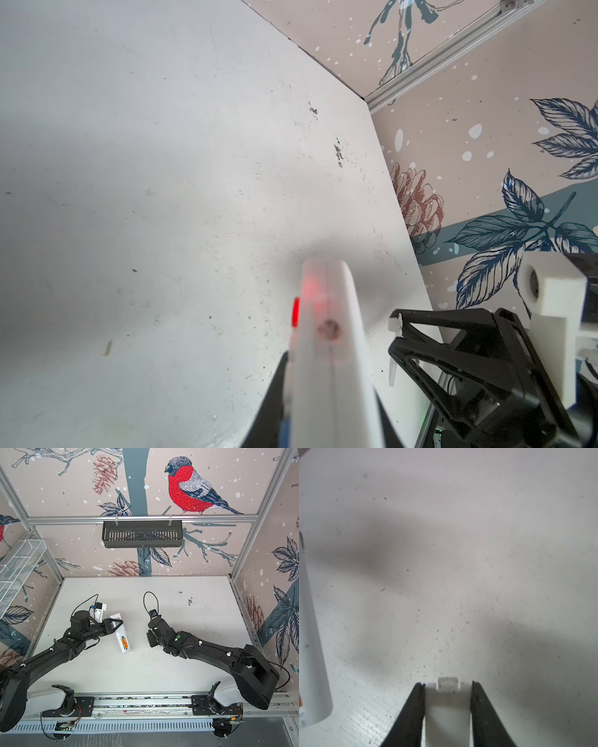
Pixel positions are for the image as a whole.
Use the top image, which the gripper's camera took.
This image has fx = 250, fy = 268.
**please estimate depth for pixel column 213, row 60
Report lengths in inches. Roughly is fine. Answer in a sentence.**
Pixel column 213, row 60 appears at a camera distance of 12 in.

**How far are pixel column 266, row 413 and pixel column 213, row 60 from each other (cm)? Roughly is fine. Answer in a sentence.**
The actual distance between pixel column 266, row 413 and pixel column 213, row 60 is close to 36 cm.

